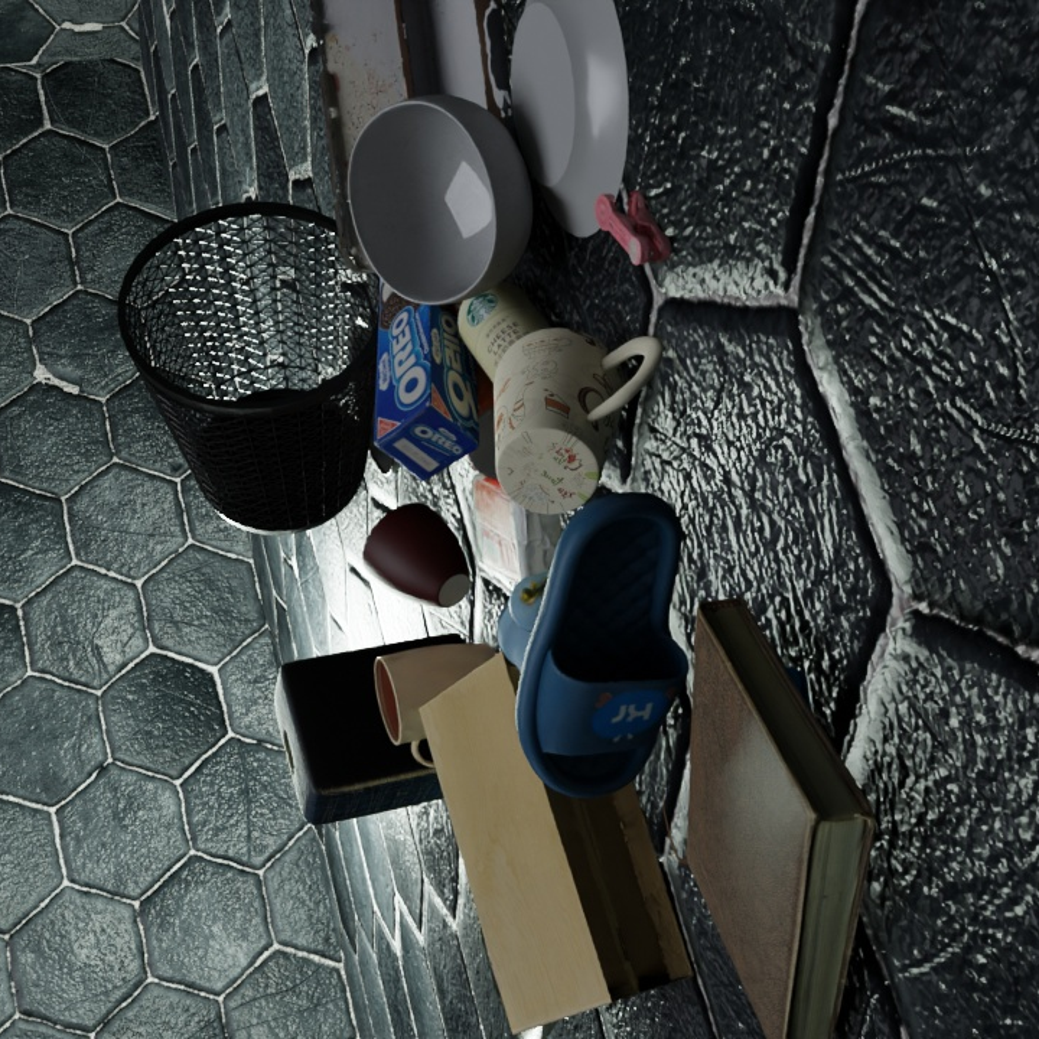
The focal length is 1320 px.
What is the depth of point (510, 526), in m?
0.996
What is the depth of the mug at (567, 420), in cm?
77.0
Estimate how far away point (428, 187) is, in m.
0.841
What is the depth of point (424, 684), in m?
1.157
